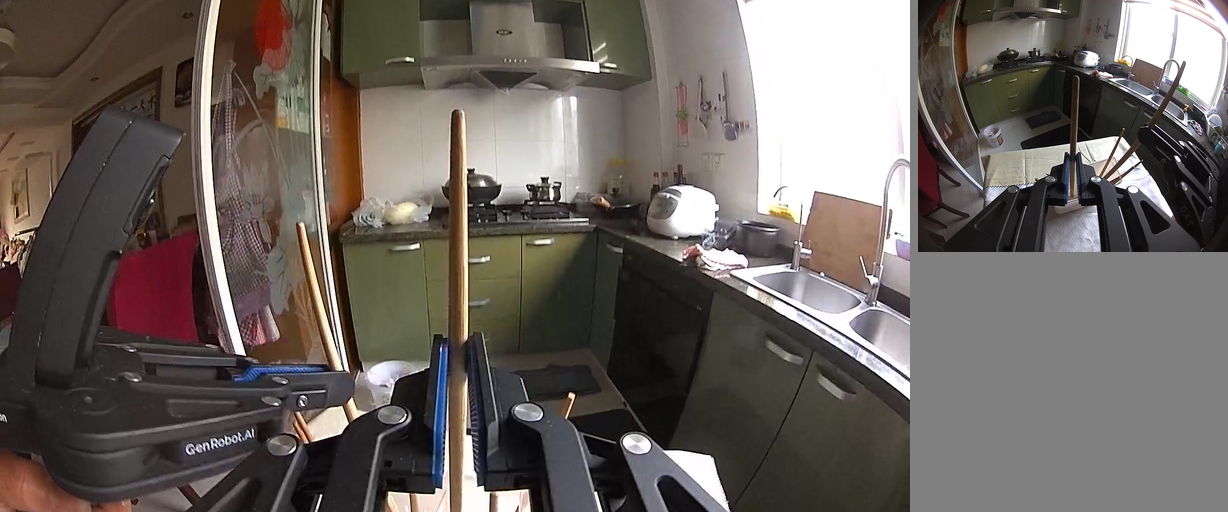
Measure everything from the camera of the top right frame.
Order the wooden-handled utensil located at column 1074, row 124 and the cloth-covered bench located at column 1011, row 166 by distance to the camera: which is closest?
The wooden-handled utensil.
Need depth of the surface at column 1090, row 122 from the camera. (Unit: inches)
About 53 in.
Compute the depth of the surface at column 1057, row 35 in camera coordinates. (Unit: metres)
About 1.71 m.
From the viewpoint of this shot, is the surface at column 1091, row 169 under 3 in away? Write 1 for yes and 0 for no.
0
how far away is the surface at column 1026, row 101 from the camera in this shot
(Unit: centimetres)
About 163 cm.
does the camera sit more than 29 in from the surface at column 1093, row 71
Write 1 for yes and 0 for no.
1
